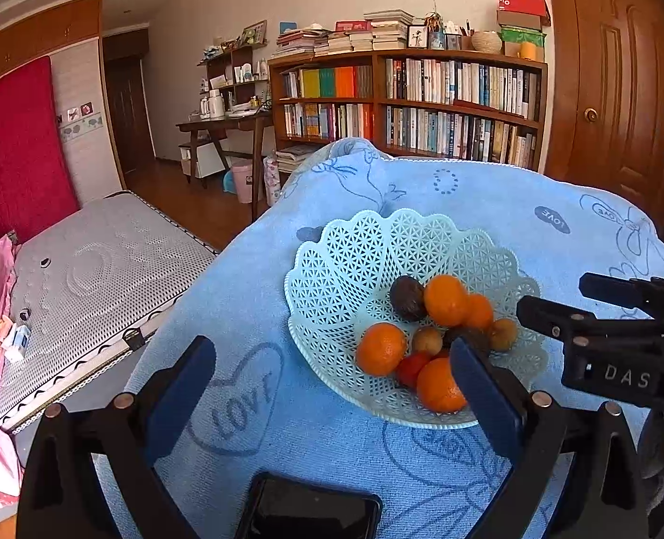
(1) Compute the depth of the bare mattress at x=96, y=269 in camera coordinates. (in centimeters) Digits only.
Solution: 92.9
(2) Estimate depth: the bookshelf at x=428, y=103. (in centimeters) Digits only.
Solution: 115.2
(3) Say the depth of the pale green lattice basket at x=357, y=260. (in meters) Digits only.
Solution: 0.279
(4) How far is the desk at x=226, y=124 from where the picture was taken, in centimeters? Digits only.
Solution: 178.5
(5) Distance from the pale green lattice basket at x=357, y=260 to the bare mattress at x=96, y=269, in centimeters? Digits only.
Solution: 119.8
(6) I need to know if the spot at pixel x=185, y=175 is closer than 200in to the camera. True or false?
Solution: True.
